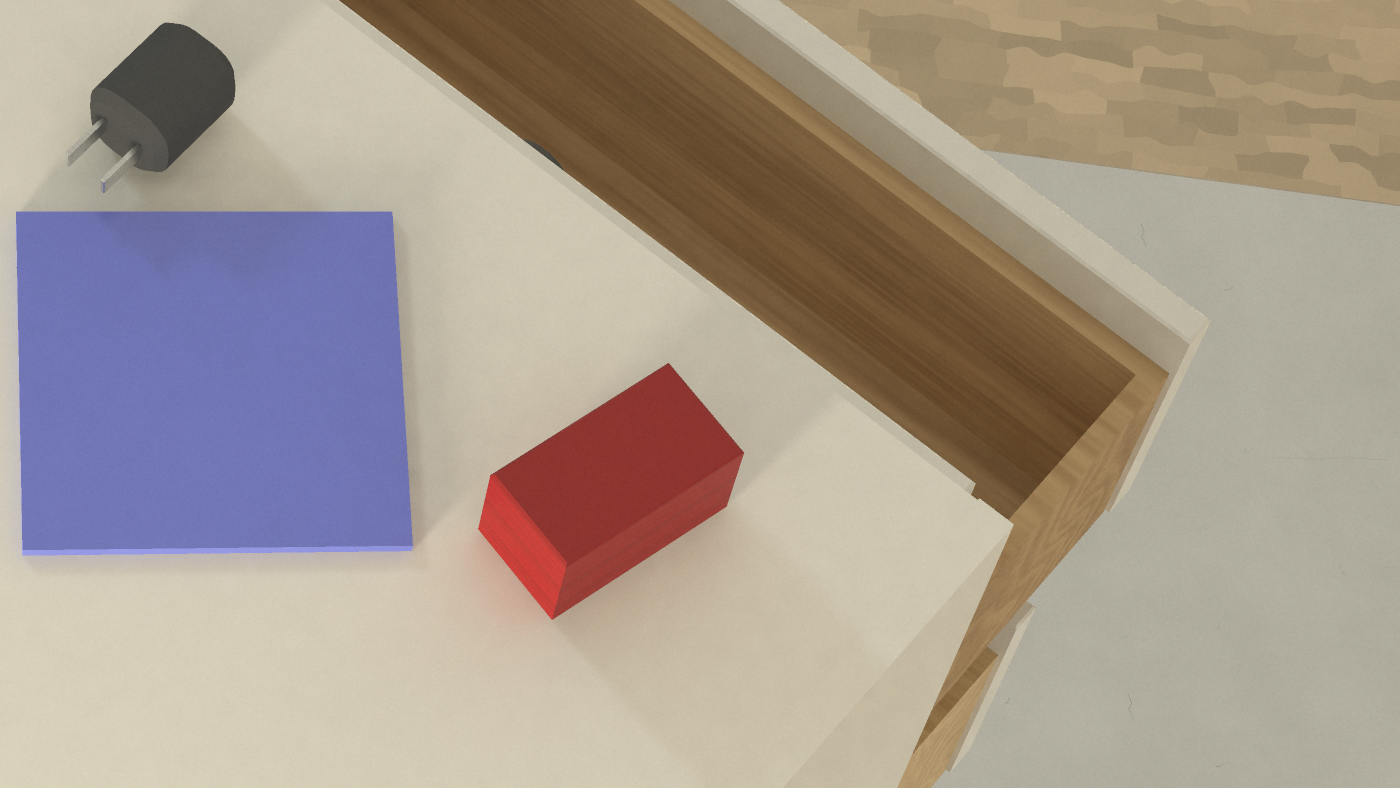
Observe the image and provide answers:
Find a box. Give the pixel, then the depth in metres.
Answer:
[609, 490], 1.277 metres

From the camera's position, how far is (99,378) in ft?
4.283

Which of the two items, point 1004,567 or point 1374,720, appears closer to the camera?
point 1004,567

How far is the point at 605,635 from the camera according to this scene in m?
1.294

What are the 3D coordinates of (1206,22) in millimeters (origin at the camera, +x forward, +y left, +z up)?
(2992, -316, 232)

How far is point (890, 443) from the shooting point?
1.335 meters

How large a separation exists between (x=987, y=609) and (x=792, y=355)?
8.88 inches

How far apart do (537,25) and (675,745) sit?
43.6 centimetres

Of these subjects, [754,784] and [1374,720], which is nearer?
[754,784]

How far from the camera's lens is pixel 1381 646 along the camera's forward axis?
1.968m

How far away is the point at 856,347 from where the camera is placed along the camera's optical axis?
1663 mm

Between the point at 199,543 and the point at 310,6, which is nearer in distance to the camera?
the point at 199,543

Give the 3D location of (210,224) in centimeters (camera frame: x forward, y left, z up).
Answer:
(133.3, 13.6, 4.7)

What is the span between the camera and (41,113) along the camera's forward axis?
1346 mm

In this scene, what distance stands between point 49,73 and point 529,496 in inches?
7.81

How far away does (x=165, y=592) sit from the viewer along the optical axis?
1.282 meters

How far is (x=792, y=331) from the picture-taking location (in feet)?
5.455

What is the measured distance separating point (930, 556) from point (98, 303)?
23.9 cm
